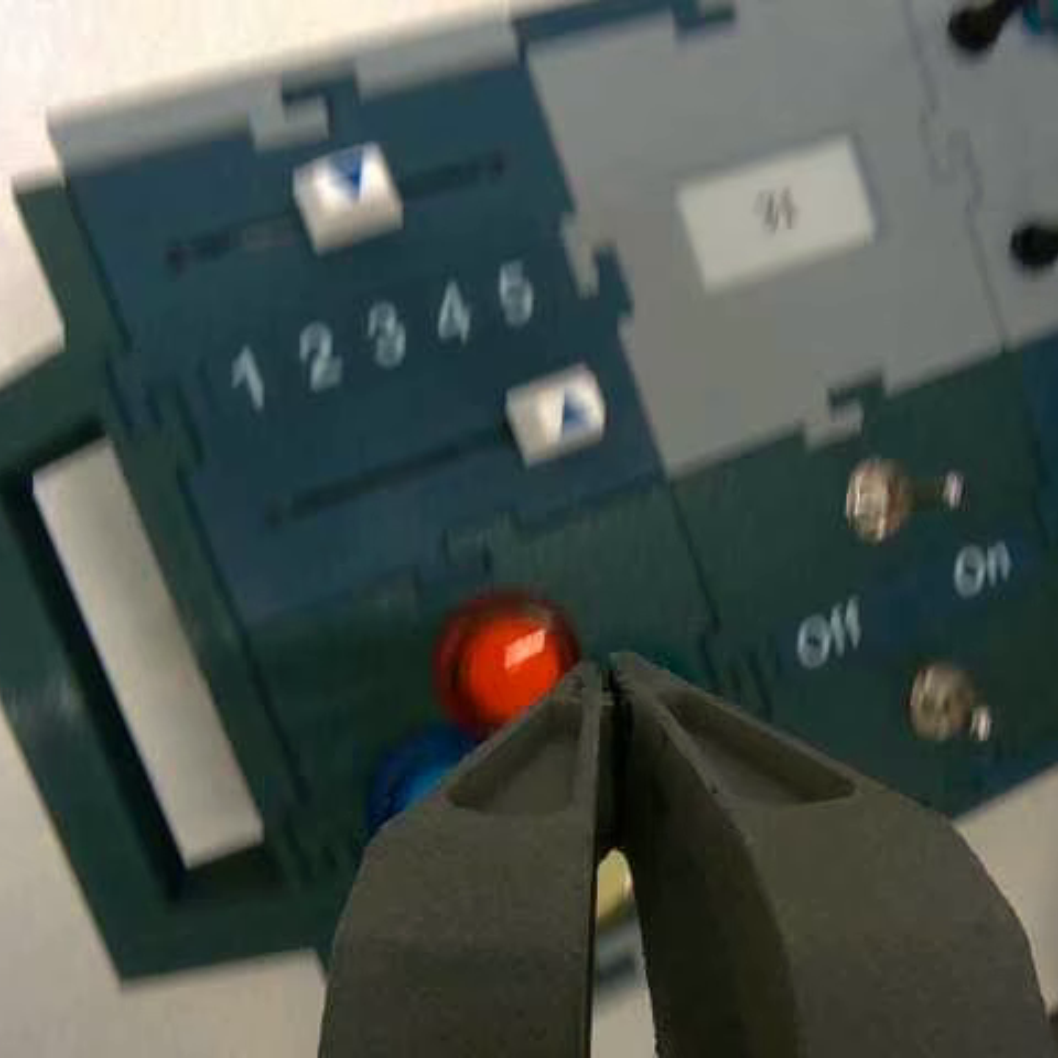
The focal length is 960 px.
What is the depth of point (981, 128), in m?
0.246
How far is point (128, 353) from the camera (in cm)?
19.5
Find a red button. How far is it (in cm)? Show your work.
Position in the image: (503, 649)
Edges: (445, 709), (548, 606)
Size in pixels = √((548 - 445)² + (709 - 606)²) = 146 px
Physical size ≈ 3.2 cm
Depth = focal length · physical size / size in pixels = 960 · 3.2 / 146 = 21.0 cm
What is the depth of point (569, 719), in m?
0.111
